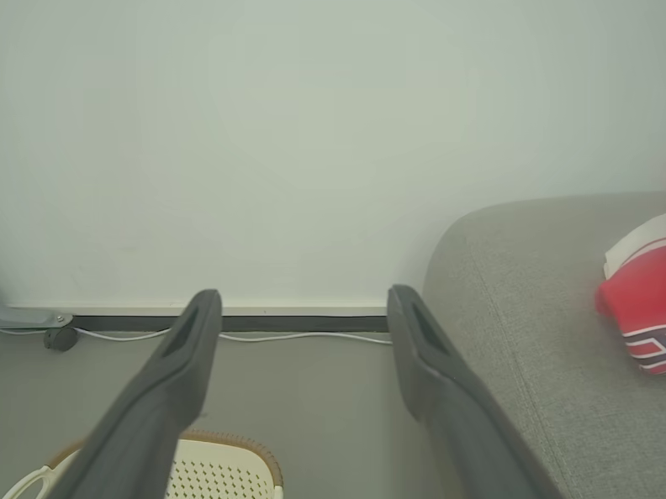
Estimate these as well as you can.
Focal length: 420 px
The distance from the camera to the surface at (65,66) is fifty-nine centimetres.
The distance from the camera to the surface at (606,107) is fifty-nine centimetres.
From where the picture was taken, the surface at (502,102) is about sixty centimetres away.
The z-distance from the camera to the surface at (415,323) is ten centimetres.
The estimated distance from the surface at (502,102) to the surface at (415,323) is fifty-nine centimetres.
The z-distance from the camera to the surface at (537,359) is thirty-two centimetres.
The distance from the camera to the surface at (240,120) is sixty-three centimetres.
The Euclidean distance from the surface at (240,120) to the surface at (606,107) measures fifty-three centimetres.
